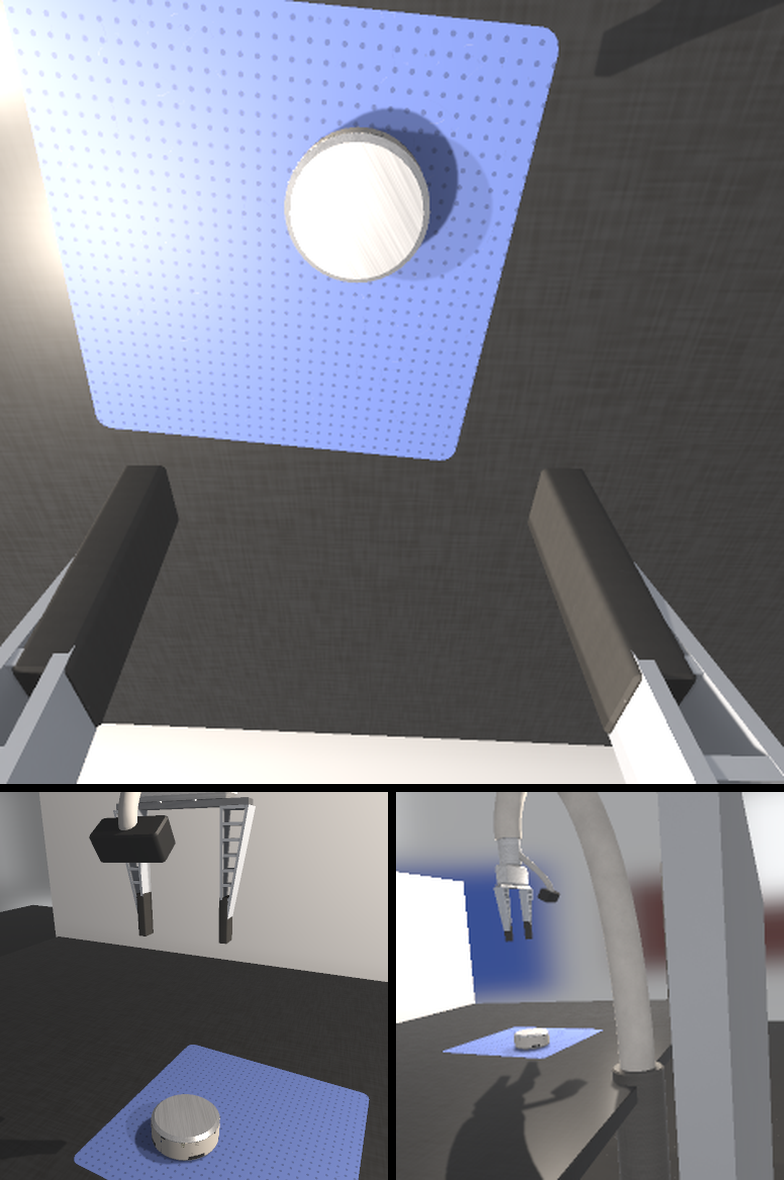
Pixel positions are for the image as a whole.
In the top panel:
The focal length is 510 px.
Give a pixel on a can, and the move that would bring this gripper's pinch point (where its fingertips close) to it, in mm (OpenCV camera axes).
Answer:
(356,205), offset (-12, -130, 180)

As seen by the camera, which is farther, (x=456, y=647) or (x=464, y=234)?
(x=456, y=647)

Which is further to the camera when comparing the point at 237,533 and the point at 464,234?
the point at 237,533

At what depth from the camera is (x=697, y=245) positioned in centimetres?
35.0

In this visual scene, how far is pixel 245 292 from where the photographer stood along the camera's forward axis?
0.36 metres

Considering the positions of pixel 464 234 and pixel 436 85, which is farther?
pixel 464 234

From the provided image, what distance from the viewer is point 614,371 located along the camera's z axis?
400 millimetres

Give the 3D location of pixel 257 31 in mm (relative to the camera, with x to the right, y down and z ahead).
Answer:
(-74, -196, 275)

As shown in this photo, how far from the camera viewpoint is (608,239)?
13.60 inches

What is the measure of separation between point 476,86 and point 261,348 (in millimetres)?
218

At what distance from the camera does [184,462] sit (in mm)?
441

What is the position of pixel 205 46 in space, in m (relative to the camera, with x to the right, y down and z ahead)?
(-0.104, -0.192, 0.278)

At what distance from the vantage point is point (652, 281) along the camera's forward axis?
14.26 inches

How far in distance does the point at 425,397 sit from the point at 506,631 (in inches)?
12.82

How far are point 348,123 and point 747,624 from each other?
2.056 feet

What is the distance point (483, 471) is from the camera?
0.45 meters

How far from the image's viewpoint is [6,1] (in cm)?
26.2

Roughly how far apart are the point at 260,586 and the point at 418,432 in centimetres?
25.9
